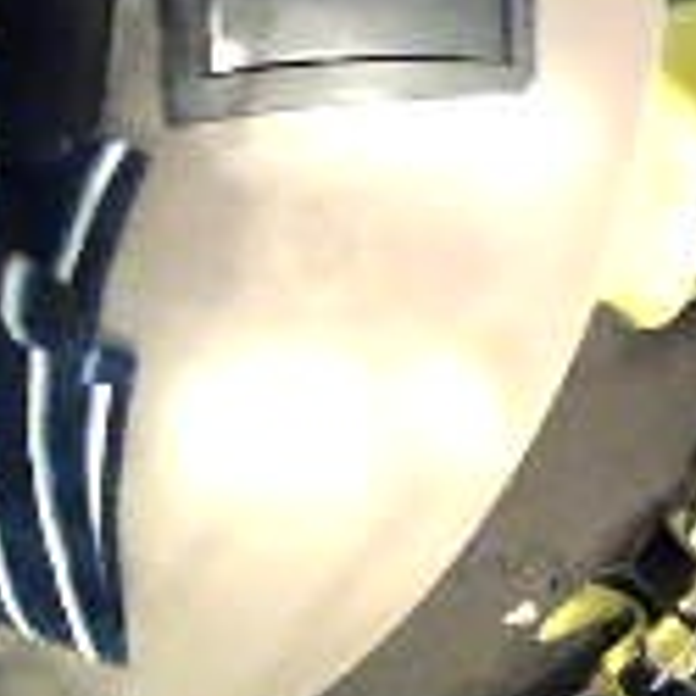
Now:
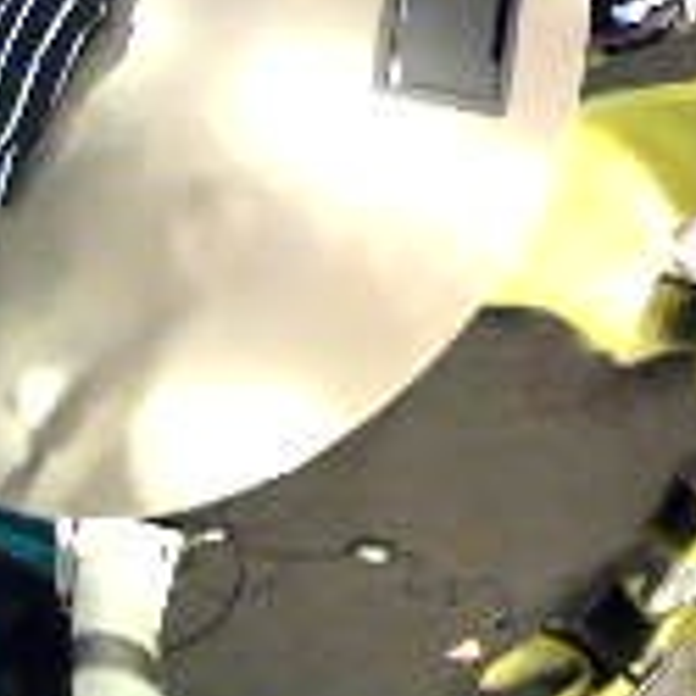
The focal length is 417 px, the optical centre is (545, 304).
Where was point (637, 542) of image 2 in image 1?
[680, 480]
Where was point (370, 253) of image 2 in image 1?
[299, 459]
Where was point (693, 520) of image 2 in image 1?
out of view
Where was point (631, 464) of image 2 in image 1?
[672, 410]
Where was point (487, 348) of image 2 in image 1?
hidden
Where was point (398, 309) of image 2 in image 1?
[384, 510]
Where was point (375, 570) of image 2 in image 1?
hidden
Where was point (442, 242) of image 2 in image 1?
[439, 383]
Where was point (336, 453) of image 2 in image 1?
hidden
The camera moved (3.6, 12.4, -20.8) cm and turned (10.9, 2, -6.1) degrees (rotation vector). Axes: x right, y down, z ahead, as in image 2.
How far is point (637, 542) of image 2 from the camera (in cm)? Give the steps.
In image 1: (680, 480)
Lens distortion: too large to triangulate
Depth: about 252.3 cm
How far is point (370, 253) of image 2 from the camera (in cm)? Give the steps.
In image 1: (299, 459)
Lens distortion: too large to triangulate
Depth: about 34.2 cm
